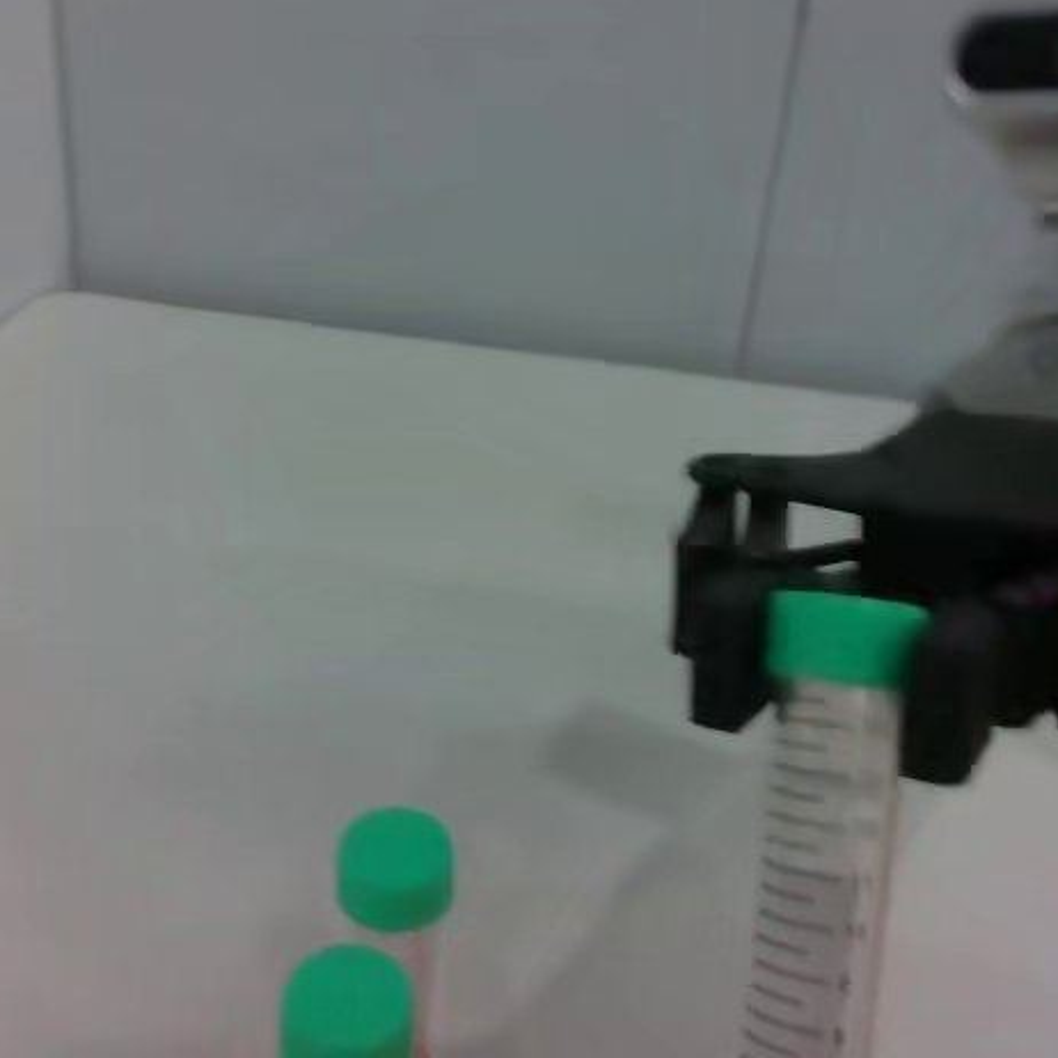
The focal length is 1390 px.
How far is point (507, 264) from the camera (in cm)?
73.8
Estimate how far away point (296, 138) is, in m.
0.714
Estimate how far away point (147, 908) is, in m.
0.383
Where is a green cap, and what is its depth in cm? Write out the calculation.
Position in the image: (395, 862)
Edges: (395, 809), (395, 933)
Size in pixels = 933 - 809 = 124 px
Physical size ≈ 2.2 cm
Distance = focal length · physical size / size in pixels = 1390 · 2.2 / 124 = 24.7 cm
